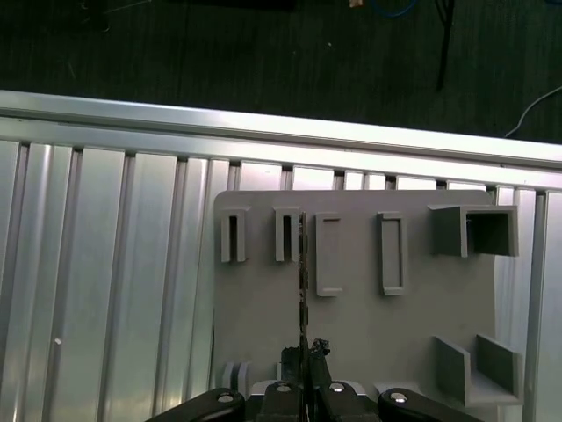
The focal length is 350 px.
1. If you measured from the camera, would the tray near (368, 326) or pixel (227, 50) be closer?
The tray near (368, 326), I think.
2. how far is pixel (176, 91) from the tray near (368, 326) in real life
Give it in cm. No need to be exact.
I'd say 102 centimeters.
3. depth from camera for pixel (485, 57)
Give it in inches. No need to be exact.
Depth: 45 inches.
